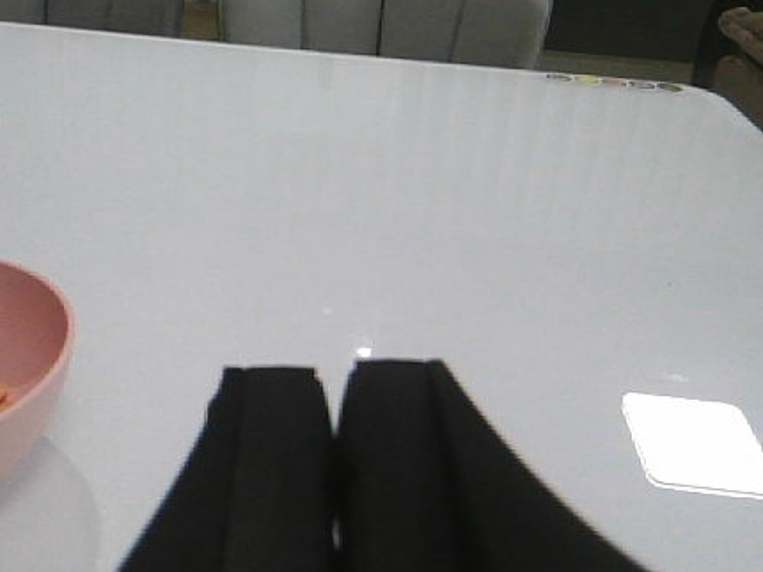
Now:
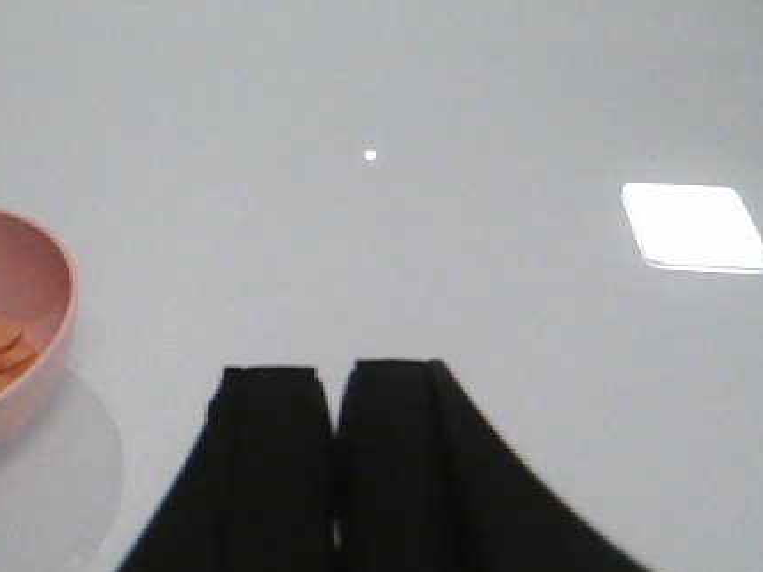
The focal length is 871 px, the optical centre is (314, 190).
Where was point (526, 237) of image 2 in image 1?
[538, 347]
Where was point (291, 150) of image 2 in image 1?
[299, 253]
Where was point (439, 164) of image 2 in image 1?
[448, 276]
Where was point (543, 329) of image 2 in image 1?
[559, 435]
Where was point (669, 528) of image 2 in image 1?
out of view
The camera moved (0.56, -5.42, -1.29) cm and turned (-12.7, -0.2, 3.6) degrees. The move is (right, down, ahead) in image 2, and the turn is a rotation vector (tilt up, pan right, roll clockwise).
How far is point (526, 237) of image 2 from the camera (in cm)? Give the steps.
Match in image 1: (538, 347)
Lens distortion: small
Without the rotation = (538, 347) rotated by (12.7, 0.2, -3.6) degrees = (542, 138)
Shift in y = 138 - 237 = -99 px
Pixels from centre = 138 - 190 = -52 px
Depth = (focal length * move down - pixels from centre * move ahead) / shift = (871 * (-5.42) - (-52) * (-1.29)) / (-99) = (-4720.82 - 67.08) / (-99) = -4787.9 / (-99) = 48.4 cm
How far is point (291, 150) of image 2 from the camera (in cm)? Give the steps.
Match in image 1: (299, 253)
Lens distortion: small
Without the rotation = (299, 253) rotated by (12.7, 0.2, -3.6) degrees = (300, 60)
Shift in y = 60 - 150 = -90 px
Pixels from centre = 60 - 190 = -130 px
Depth = (focal length * move down - pixels from centre * move ahead) / shift = (871 * (-5.42) - (-130) * (-1.29)) / (-90) = (-4720.82 - 167.7) / (-90) = -4888.52 / (-90) = 54.3 cm
